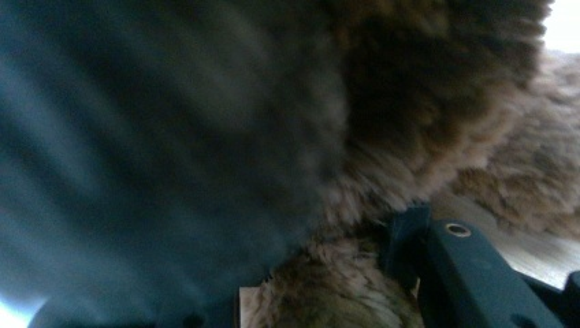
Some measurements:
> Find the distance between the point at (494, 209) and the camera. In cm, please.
The range from the camera to the point at (494, 209) is 10 centimetres.
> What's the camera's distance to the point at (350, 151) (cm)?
The point at (350, 151) sits 8 centimetres from the camera.
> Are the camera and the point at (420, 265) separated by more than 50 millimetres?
yes
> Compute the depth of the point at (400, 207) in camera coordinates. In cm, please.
The point at (400, 207) has a depth from the camera of 8 centimetres.
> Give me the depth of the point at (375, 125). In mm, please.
The point at (375, 125) sits 74 millimetres from the camera.
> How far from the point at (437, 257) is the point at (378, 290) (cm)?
The point at (378, 290) and the point at (437, 257) sit about 2 centimetres from each other.
